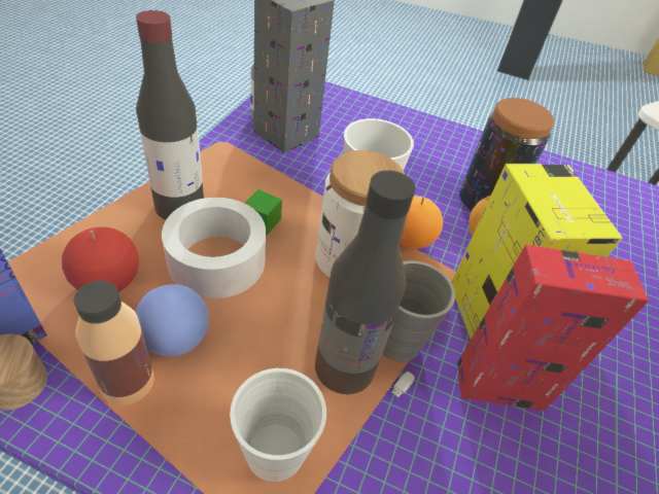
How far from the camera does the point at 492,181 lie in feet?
2.05

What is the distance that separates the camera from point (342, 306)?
0.38m

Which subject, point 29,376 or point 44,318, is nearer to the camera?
point 29,376

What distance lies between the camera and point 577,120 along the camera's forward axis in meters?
2.21

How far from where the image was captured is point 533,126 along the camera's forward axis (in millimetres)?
571

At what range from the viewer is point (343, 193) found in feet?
1.55

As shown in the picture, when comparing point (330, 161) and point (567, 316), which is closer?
point (567, 316)

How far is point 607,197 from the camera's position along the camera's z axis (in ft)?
2.42

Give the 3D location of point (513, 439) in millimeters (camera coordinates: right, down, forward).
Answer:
(170, 179, 457)

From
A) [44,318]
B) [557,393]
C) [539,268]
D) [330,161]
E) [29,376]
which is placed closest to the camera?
[539,268]

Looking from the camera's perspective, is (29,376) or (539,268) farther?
(29,376)

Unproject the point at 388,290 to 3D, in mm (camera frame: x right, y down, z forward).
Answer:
(44, 32, 365)

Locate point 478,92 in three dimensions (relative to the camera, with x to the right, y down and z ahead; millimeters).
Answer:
(688, -717, 2288)

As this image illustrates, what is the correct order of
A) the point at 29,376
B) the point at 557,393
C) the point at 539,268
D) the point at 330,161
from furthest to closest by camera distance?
1. the point at 330,161
2. the point at 557,393
3. the point at 29,376
4. the point at 539,268

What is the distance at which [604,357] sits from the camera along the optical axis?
533 mm

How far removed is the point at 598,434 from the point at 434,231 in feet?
0.86

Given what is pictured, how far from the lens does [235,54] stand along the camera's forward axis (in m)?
2.28

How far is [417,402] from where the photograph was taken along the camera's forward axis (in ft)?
1.55

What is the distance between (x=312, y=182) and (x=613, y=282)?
0.41m

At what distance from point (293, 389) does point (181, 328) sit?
0.12 meters

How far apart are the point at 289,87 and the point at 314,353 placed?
1.153 ft

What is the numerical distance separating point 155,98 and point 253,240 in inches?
6.71

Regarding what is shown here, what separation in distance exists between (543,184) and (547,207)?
0.03m
